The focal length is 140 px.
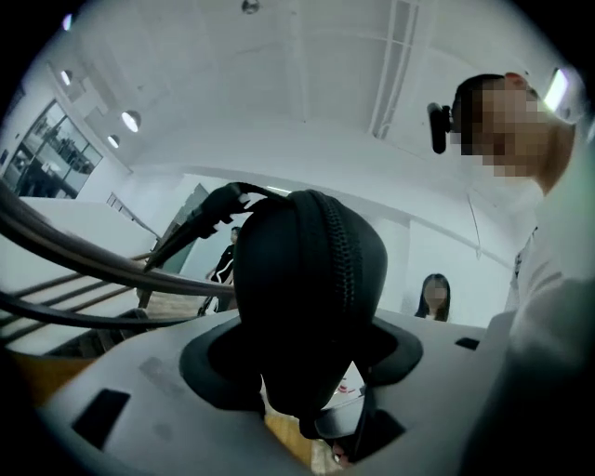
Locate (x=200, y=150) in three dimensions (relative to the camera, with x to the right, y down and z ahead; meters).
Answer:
(-1.704, -1.480, 1.864)

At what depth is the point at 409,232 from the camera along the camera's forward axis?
112.2 centimetres

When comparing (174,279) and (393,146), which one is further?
(393,146)

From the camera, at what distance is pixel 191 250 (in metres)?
2.850

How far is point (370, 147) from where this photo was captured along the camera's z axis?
1.526 m

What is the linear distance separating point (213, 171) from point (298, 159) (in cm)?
125.0

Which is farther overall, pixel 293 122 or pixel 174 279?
pixel 293 122

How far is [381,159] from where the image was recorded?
56.48 inches

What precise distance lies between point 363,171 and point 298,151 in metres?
0.815

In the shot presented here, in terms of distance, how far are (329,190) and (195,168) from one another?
211.2 cm

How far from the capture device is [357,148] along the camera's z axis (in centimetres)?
153.3

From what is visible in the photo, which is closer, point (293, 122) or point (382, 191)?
point (382, 191)

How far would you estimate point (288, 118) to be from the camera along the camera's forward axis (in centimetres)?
190.6

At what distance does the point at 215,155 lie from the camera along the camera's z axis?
5.695 feet

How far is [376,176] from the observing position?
1.343 meters

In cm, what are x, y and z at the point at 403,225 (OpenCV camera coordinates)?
(109.3, -12.1, 128.8)

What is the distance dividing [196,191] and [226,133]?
4.676 ft
